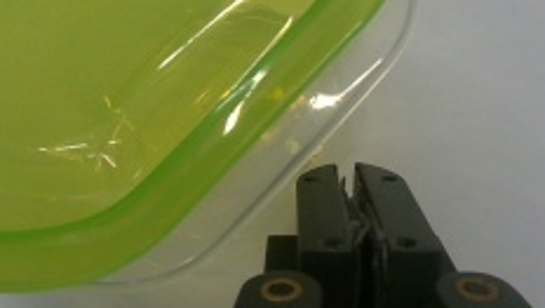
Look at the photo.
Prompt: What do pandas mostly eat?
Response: Bamboo

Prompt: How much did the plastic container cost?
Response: Can't tell from the photo

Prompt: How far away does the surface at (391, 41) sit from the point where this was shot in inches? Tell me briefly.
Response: Estimated at 5.6 inches.

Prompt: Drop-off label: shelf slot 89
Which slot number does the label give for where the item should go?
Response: The label gives slot 89.

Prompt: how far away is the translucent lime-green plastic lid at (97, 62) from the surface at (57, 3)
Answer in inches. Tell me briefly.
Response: My estimate is 1.2 inches.

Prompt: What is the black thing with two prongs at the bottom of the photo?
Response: A robot gripper

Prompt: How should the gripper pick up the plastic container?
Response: Gently, by its edge

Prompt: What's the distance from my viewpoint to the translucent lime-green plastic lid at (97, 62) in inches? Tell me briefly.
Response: The depth is 6.7 inches.

